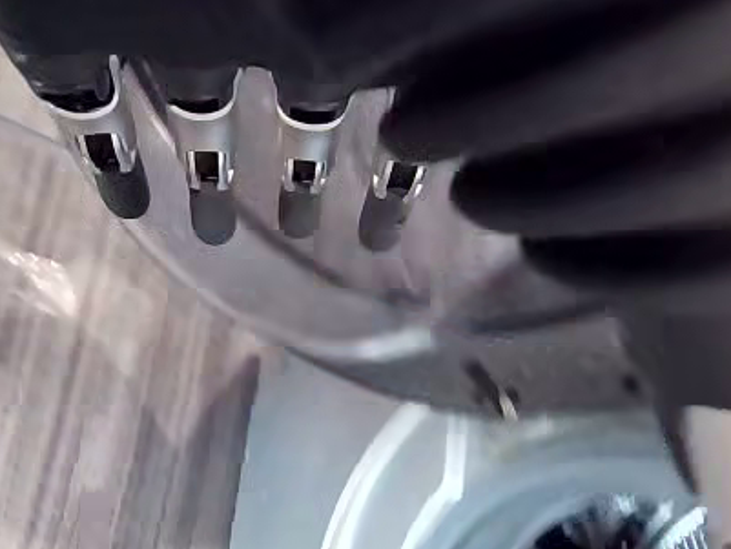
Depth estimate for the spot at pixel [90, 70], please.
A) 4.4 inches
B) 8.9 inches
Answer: A)
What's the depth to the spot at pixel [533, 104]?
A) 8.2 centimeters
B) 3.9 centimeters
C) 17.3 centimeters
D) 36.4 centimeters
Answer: A)
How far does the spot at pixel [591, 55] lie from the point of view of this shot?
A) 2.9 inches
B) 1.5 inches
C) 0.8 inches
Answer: A)
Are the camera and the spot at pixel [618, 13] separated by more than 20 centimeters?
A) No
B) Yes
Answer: A)
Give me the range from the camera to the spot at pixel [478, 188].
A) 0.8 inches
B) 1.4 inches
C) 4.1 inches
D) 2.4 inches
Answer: C)
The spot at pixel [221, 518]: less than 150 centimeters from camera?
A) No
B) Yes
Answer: B)
